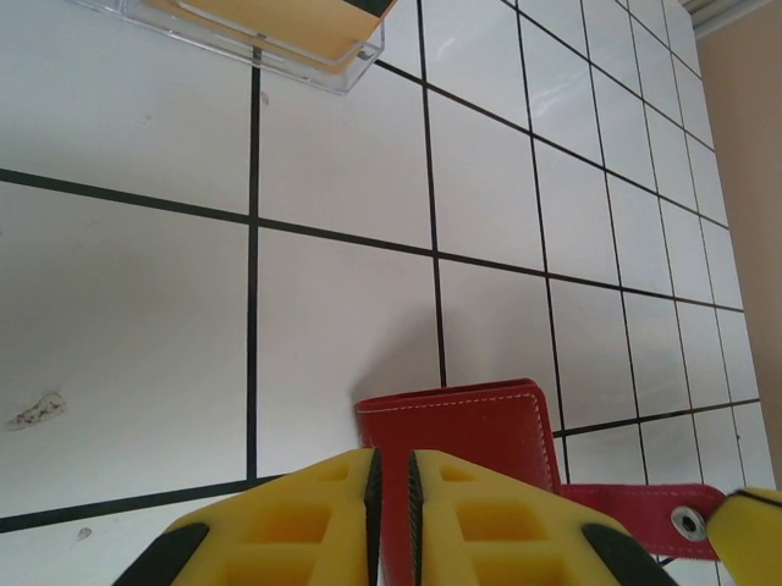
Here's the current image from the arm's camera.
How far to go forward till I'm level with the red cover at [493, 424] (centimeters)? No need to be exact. 7 cm
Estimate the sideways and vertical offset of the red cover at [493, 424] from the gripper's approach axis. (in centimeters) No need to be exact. 4 cm right, 5 cm down
